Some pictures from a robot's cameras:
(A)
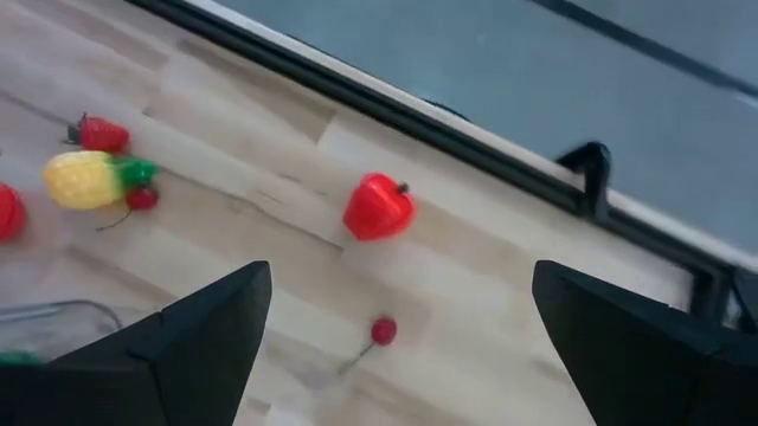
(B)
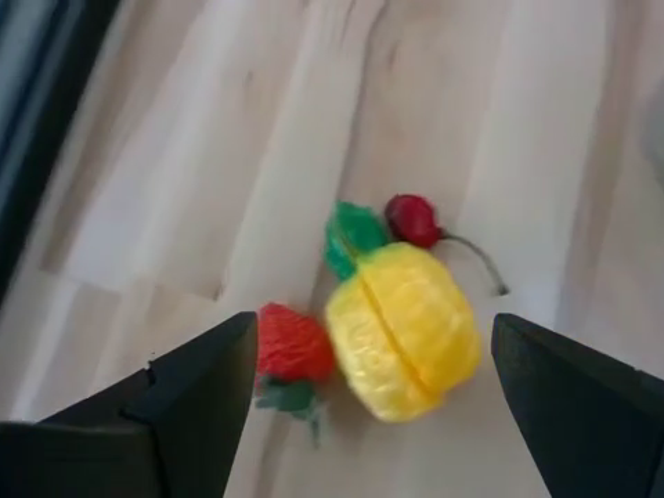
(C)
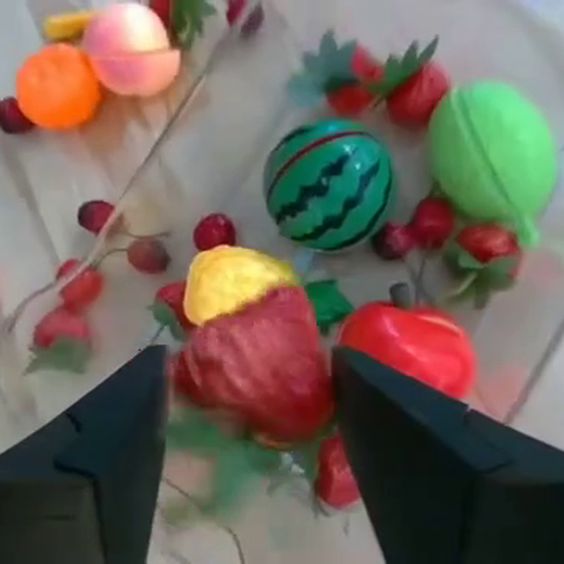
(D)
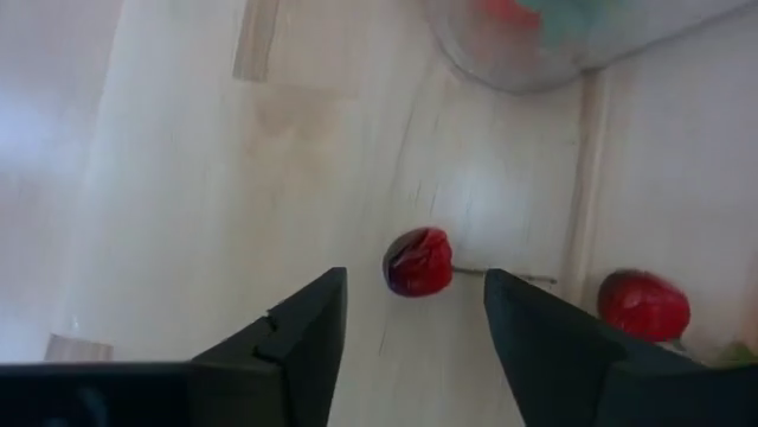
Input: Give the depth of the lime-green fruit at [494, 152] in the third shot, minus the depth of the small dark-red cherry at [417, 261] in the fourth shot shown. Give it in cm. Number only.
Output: 11.3
